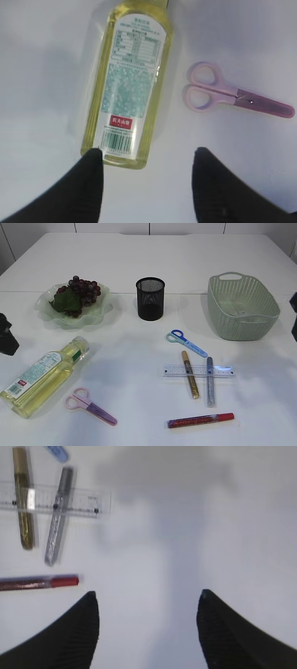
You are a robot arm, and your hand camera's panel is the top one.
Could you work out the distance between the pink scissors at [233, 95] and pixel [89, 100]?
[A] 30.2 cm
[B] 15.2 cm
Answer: B
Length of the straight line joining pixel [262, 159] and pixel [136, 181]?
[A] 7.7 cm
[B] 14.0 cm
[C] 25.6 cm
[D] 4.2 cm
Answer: B
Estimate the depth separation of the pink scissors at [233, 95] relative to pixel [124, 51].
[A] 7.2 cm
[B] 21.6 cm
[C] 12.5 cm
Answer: A
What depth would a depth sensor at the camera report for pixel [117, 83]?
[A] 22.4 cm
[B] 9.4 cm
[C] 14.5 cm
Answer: A
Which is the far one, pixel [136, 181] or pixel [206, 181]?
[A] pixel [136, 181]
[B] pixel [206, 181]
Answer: A
